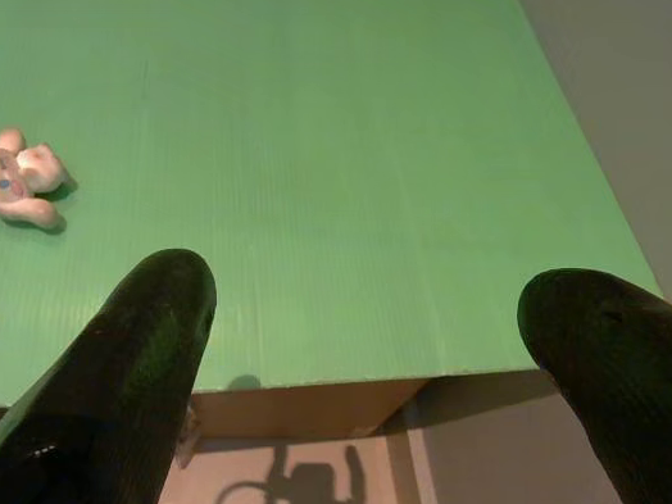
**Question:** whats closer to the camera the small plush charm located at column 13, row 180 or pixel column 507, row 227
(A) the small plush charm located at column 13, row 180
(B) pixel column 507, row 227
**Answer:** (A) the small plush charm located at column 13, row 180

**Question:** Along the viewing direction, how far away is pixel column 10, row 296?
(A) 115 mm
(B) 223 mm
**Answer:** (B) 223 mm

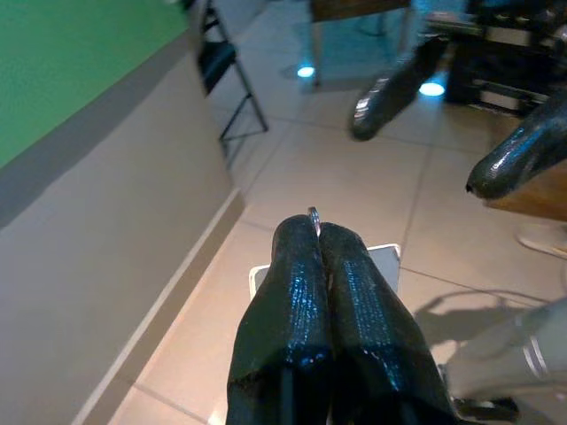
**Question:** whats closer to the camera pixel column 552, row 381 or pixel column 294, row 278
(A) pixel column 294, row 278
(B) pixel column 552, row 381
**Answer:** (A) pixel column 294, row 278

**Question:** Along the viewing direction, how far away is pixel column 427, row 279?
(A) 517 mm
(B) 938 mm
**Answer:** (B) 938 mm

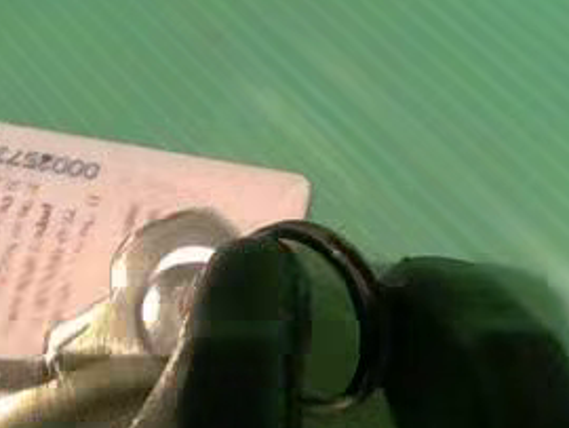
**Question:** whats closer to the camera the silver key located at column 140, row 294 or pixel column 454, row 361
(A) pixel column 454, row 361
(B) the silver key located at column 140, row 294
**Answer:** (A) pixel column 454, row 361

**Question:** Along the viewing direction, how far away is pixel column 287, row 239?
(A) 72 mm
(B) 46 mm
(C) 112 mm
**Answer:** (C) 112 mm

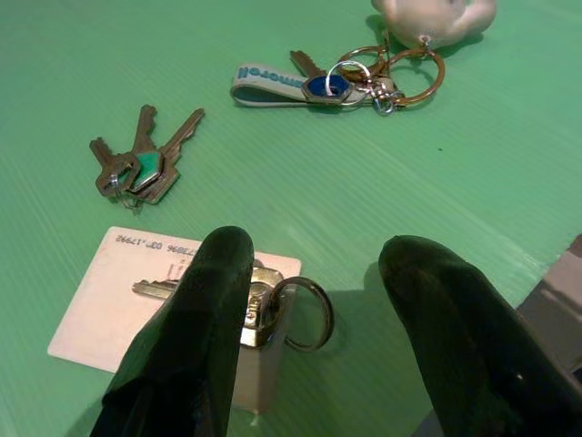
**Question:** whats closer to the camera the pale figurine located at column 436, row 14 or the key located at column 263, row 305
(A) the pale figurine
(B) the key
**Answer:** (B) the key

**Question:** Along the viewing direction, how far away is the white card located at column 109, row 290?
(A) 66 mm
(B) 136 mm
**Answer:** (B) 136 mm

